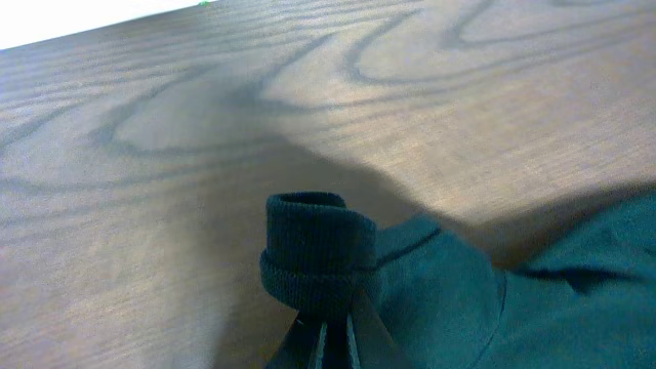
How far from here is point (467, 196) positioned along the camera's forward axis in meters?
0.272

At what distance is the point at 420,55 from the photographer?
304mm

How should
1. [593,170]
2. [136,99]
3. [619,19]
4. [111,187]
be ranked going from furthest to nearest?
[619,19] → [593,170] → [136,99] → [111,187]

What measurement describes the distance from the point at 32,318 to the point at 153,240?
8.4 centimetres

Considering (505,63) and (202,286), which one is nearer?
(202,286)

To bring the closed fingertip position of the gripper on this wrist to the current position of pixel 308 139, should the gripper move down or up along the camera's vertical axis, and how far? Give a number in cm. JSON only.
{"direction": "up", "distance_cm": 7.0}

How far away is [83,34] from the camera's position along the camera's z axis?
270 mm

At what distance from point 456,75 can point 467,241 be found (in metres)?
0.151

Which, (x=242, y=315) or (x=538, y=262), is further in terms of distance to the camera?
(x=538, y=262)

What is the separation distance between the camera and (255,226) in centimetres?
24.6

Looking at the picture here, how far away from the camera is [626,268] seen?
0.846 ft

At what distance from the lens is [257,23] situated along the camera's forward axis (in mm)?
293

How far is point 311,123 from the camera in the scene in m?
0.273

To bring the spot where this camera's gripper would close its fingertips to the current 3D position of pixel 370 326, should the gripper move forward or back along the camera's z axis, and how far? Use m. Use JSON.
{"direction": "back", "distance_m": 0.026}

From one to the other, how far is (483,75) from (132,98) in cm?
30.3

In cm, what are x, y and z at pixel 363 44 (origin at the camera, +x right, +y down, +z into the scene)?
(2.9, -12.7, 30.0)

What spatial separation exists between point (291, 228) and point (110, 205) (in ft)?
0.676

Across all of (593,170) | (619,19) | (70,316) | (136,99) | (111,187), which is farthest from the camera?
(619,19)

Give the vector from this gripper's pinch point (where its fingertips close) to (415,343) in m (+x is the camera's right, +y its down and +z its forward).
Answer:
(0.059, 0.075, 0.131)

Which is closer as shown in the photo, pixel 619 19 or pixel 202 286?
pixel 202 286

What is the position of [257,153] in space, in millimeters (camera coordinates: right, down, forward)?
(-57, -25, 261)

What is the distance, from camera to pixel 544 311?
0.805 ft

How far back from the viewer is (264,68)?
28.2cm

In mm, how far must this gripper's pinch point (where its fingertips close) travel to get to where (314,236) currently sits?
20

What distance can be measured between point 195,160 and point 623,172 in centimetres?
37.0

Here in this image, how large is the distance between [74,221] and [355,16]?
0.926 ft

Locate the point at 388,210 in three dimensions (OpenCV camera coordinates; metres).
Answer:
(0.046, 0.020, 0.261)
